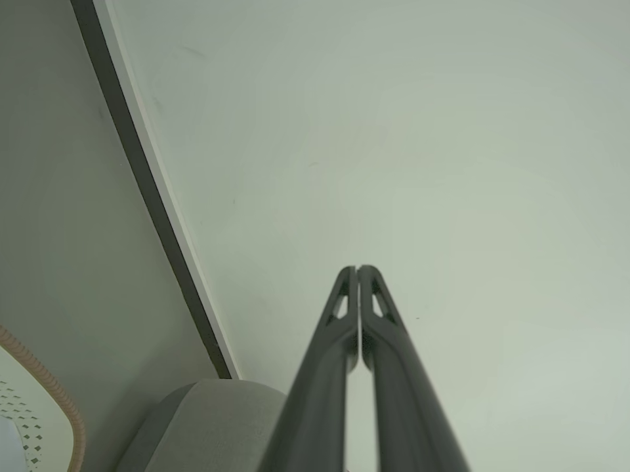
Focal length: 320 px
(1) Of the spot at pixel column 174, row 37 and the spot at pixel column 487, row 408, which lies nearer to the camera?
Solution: The spot at pixel column 174, row 37 is closer.
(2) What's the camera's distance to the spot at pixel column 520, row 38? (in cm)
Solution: Approximately 49.6 centimetres.
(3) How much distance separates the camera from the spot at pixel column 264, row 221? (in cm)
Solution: The camera is 72.5 centimetres from the spot at pixel column 264, row 221.
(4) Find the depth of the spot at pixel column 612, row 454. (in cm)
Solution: The depth is 96.2 centimetres.
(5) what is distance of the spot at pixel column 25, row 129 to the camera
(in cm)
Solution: Around 49.9 centimetres.
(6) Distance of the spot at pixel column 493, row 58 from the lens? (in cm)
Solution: Looks like 51.6 centimetres.
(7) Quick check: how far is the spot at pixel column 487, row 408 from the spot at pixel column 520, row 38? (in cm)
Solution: About 97.9 centimetres.
